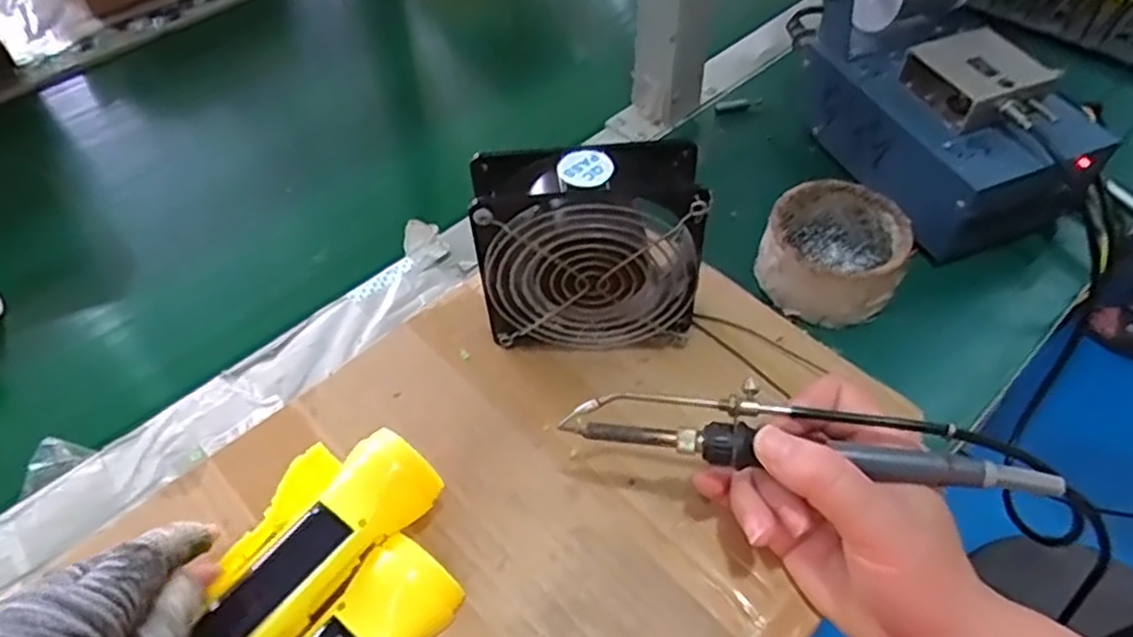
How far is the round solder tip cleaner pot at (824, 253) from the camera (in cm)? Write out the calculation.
Edge pixels: (757, 253), (913, 253)
Actual span across the line of sight ≈ 10.0 cm
Apparent span = 913 - 757 = 156 px
Focal length ≈ 740 px
Distance = focal length × actual span / apparent span = 740 × 10.0 / 156 = 47.4 cm
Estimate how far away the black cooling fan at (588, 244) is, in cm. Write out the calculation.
Edge pixels: (468, 209), (710, 209)
Actual span across the line of sight ≈ 13.7 cm
Apparent span = 710 - 468 = 242 px
Distance = focal length × actual span / apparent span = 740 × 13.7 / 242 = 41.9 cm
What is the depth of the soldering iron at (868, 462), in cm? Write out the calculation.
Edge pixels: (556, 427), (1061, 477)
Actual span across the line of sight ≈ 22.8 cm
Apparent span = √((1061 - 556)² + (477 - 427)²) = 507 px
Distance = focal length × actual span / apparent span = 740 × 22.8 / 507 = 33.3 cm
